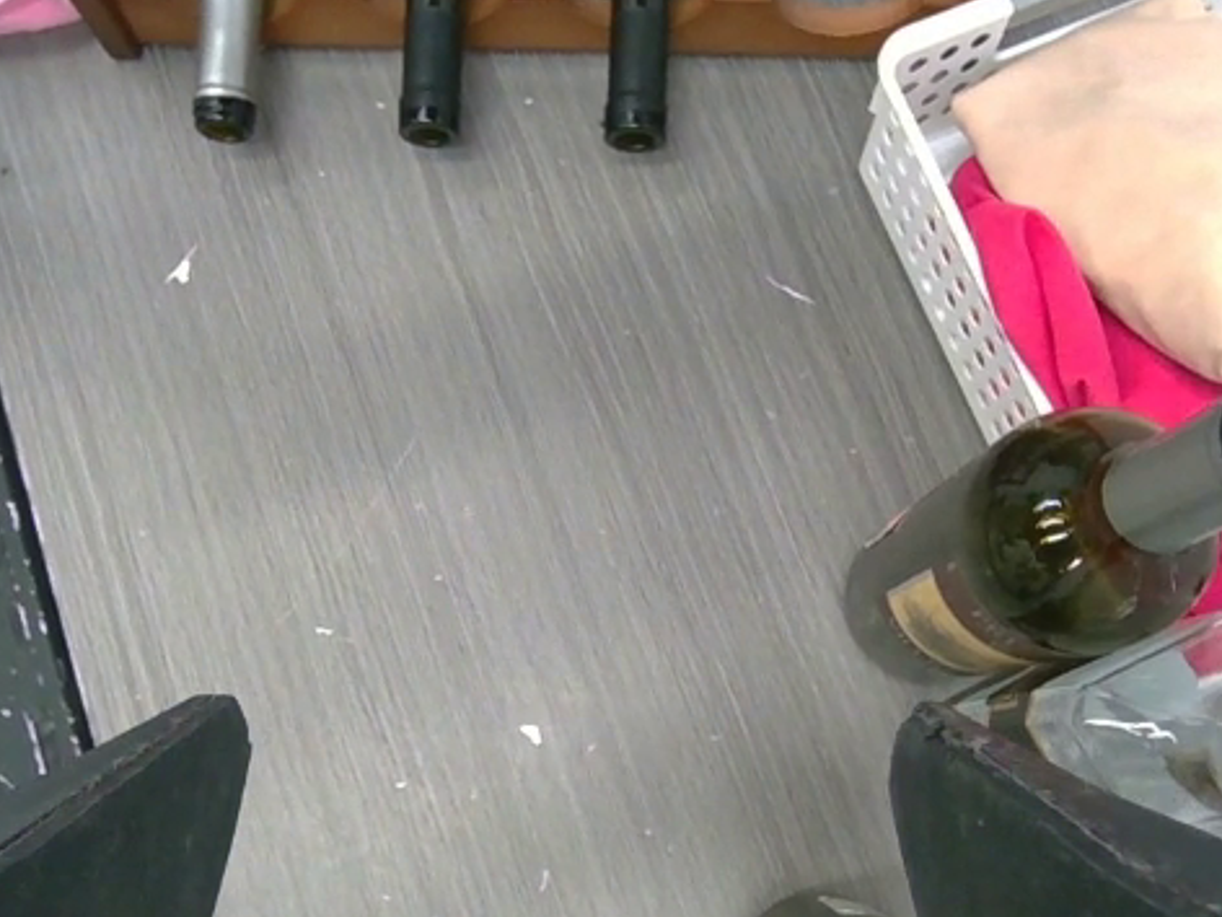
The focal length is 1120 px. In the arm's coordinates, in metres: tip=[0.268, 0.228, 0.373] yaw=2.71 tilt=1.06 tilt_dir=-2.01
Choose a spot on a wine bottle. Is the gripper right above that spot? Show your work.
Wine bottle: at (630, 138)
Where the gripper would land: (560, 772)
Error right in the picture ≈ 0.031 m
Error up in the picture ≈ 0.288 m
Picture right, in the arm's axes = (cos(yaw), sin(yaw)) = (cos(2.71), sin(2.71)) = (-0.908, 0.418)
Picture up, in the arm's axes = (-sin(yaw), cos(yaw)) = (-0.418, -0.908)
Move = error right × picture right + error up × picture up = 0.031 × (-0.908, 0.418) + 0.288 × (-0.418, -0.908) = (-0.149, -0.249) m
New position = tip + move = (0.268, 0.228) + (-0.149, -0.249) = (0.119, -0.021) m
Distance to move = √((-0.149)² + (-0.249)²) = 0.290 m
Lined up (within 0.02 m)? 0.290 ≥ 0.02, so no
